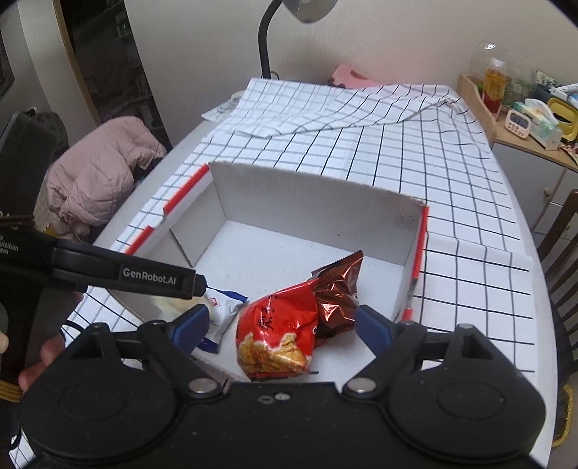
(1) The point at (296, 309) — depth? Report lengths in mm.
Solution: 228
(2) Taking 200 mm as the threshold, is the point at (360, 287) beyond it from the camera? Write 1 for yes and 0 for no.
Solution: 1
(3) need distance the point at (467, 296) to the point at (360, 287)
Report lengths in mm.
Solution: 146
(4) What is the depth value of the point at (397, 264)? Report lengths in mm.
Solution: 325
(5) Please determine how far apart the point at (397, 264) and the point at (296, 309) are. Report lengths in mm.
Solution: 169
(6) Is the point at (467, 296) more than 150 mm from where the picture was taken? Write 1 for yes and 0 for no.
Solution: 1
